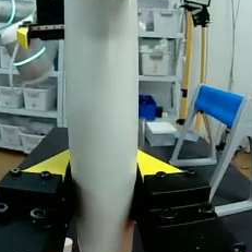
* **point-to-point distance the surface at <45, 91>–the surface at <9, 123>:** 68 centimeters.
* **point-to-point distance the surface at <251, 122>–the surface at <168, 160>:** 40 centimeters.
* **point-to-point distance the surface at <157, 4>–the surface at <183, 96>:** 121 centimeters.
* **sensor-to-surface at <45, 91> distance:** 217 centimeters.
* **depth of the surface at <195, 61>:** 261 centimeters.
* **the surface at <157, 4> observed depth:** 245 centimeters.
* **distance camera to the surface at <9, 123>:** 241 centimeters.
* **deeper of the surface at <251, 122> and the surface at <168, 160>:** The surface at <168, 160>.
